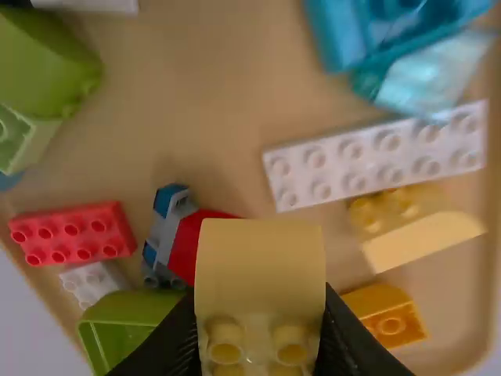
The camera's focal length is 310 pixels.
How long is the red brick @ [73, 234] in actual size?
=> 70 millimeters
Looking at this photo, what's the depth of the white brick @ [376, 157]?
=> 146 millimeters
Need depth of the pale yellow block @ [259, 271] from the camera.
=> 77 millimeters
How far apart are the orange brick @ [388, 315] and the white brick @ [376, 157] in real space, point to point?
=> 93 millimeters
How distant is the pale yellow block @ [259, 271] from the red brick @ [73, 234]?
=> 142 millimeters
